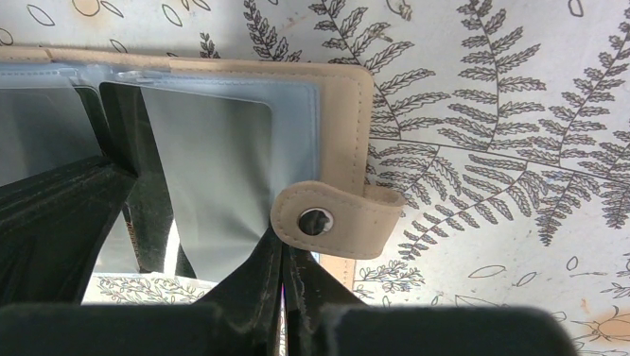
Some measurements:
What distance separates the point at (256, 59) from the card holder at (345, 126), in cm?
3.2 cm.
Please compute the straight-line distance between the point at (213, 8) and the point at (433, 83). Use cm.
6.3 cm.
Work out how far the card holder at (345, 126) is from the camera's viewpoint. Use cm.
11.9 cm.
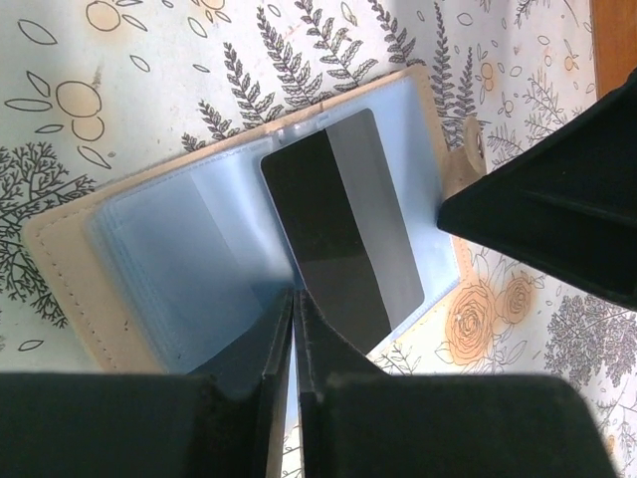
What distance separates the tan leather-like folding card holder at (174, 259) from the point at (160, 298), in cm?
1.2 cm.
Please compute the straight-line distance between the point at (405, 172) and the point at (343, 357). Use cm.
11.0 cm.
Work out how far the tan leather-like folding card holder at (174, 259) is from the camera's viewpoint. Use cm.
12.7 cm.
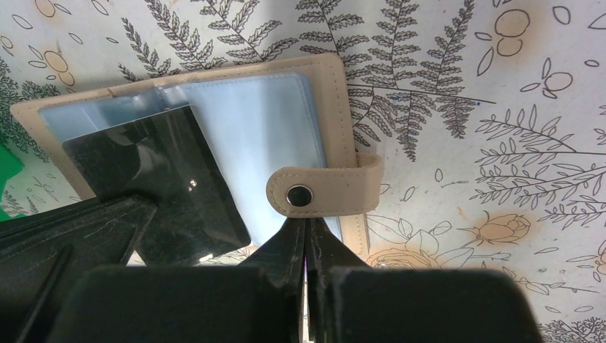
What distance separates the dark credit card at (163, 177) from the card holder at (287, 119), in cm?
6.5 cm.
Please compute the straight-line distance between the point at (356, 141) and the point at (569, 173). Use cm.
7.7 cm.
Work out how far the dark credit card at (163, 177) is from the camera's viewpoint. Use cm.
14.3 cm.
